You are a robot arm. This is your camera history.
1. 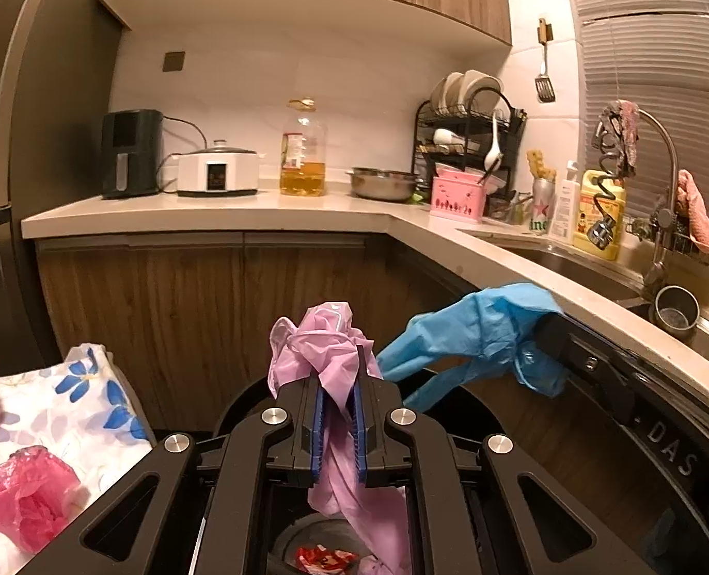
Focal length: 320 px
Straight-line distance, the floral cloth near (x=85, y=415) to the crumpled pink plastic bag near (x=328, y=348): 35.1 centimeters.
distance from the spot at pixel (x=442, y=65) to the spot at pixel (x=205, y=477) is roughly 161.3 centimeters
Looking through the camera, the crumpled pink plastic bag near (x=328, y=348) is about 10.0 centimeters away.
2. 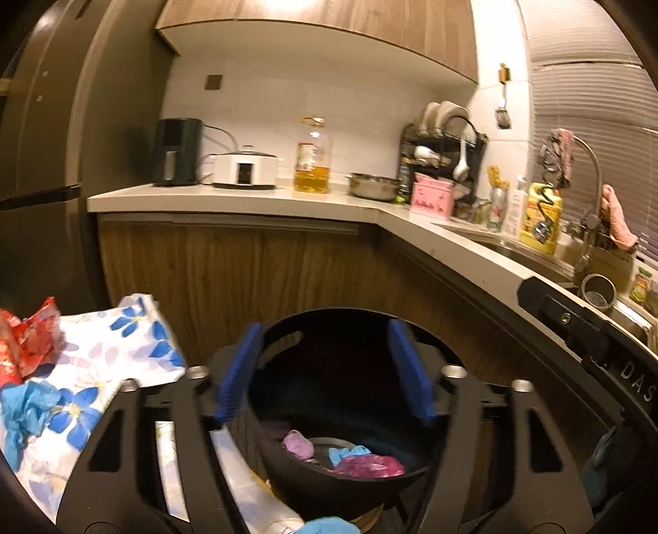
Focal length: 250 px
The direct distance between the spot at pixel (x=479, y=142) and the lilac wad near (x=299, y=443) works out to 127.6 centimeters.
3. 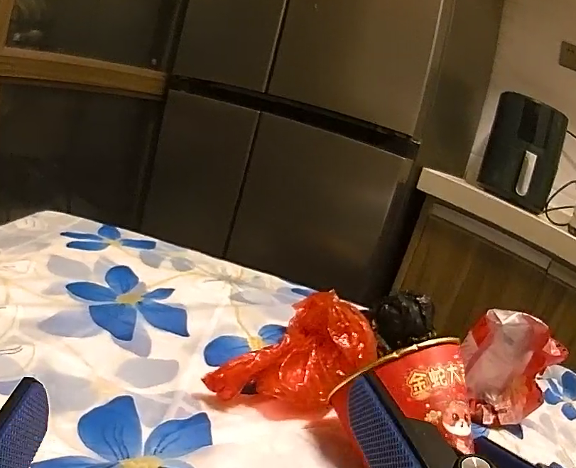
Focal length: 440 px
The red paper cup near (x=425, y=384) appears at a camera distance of 21.8 centimeters.
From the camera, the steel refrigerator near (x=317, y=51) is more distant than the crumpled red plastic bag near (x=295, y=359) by 63.2 centimeters.
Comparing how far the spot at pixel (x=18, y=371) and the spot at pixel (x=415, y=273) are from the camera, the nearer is the spot at pixel (x=18, y=371).
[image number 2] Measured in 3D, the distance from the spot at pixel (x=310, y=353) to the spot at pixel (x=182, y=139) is 101.2 centimeters.
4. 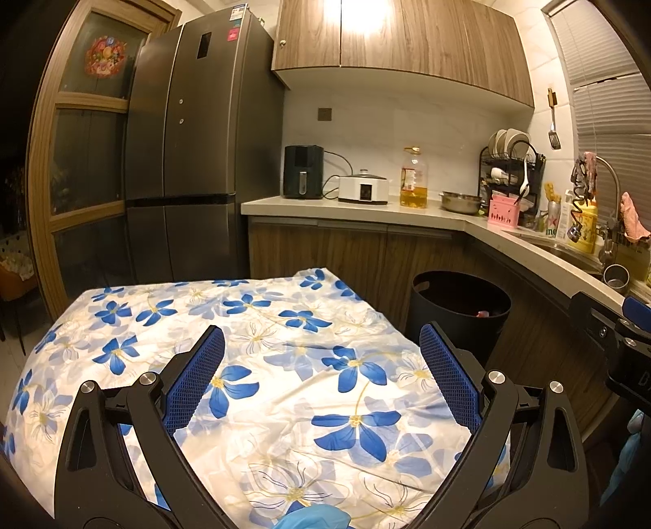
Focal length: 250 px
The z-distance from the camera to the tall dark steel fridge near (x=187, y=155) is 88.2 centimeters.
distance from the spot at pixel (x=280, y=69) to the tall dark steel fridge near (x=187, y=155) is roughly 67.7 centimeters
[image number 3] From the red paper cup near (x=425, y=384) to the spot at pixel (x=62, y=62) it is 105.1 centimeters.
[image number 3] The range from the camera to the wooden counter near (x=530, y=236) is 79.6 centimeters.
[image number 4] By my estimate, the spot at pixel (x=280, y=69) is 101.7 centimeters from the camera.
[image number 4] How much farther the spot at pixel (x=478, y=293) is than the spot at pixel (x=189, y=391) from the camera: 43.5 centimeters.
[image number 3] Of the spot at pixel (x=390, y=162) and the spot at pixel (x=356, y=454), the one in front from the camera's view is the spot at pixel (x=356, y=454).
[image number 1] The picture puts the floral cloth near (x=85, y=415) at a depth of 23.7 centimeters.
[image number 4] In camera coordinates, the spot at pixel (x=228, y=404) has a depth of 25.6 centimeters.
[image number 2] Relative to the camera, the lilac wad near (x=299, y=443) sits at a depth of 33.2 centimeters.
